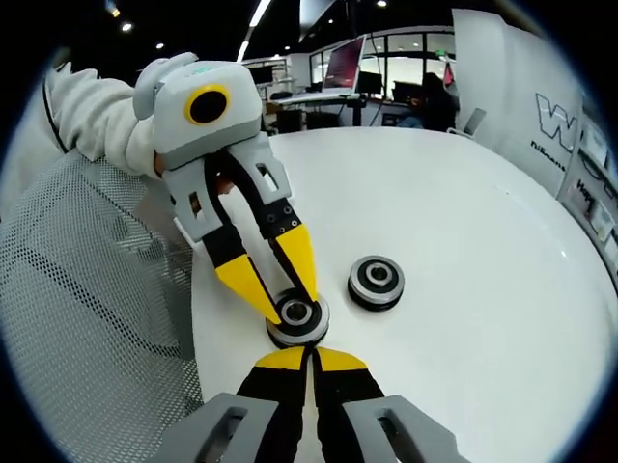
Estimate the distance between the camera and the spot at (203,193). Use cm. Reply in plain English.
The depth of the spot at (203,193) is 11.4 cm.
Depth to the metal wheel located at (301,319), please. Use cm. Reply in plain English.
The metal wheel located at (301,319) sits 12.1 cm from the camera.
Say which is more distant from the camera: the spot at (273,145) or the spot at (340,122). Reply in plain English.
Ranking the spot at (273,145) and the spot at (340,122) by depth, the farther comes out as the spot at (340,122).
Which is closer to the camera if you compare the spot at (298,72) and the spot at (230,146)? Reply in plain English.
For the spot at (298,72) versus the spot at (230,146), closer to the camera is the spot at (230,146).
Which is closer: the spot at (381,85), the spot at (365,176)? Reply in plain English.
Comparing the spot at (381,85) with the spot at (365,176), the nearer to the camera is the spot at (365,176).
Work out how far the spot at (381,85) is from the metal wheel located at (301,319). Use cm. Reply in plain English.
Going straight from the spot at (381,85) to the metal wheel located at (301,319) covers 292.2 cm.
